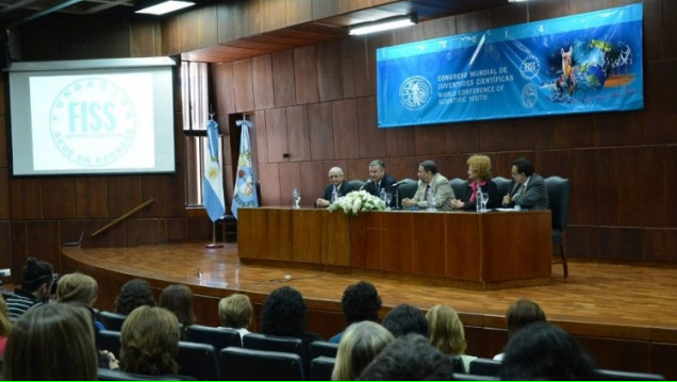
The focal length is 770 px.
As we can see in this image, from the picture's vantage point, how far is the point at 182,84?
38.1 feet

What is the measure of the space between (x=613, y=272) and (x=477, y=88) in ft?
8.51

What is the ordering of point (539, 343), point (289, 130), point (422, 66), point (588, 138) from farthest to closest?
point (289, 130), point (422, 66), point (588, 138), point (539, 343)

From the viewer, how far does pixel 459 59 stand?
8.59 m

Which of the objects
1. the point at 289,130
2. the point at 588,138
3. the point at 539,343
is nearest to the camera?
the point at 539,343

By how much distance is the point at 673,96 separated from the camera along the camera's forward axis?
6996 millimetres

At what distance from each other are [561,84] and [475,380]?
5880 millimetres

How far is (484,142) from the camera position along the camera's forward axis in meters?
8.52

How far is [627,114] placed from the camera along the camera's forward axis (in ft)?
23.8

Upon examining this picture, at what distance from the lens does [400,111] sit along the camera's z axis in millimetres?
9297

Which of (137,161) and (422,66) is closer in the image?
(422,66)

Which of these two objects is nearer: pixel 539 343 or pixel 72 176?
pixel 539 343

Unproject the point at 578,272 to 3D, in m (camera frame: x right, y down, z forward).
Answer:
(2.17, 0.74, 6.92)

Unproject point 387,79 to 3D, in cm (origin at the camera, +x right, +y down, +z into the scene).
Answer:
(61, -137, 942)

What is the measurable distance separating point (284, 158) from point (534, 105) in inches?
163

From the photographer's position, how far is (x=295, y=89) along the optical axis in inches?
424

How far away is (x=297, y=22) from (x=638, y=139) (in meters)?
4.07

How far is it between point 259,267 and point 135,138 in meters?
4.10

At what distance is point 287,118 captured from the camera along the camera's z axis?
1090 centimetres

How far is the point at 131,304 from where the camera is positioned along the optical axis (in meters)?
4.11

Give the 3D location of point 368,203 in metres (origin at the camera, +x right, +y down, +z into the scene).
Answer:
(0.27, 0.12, 6.90)

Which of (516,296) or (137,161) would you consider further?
(137,161)

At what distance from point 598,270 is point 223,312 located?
4281 millimetres
